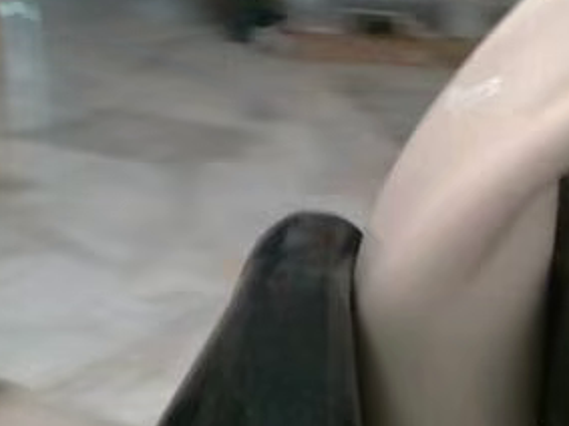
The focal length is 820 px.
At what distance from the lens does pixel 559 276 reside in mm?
72

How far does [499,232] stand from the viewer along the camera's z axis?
6.6 cm

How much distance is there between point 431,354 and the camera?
7.3 centimetres

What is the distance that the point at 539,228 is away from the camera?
0.070 meters
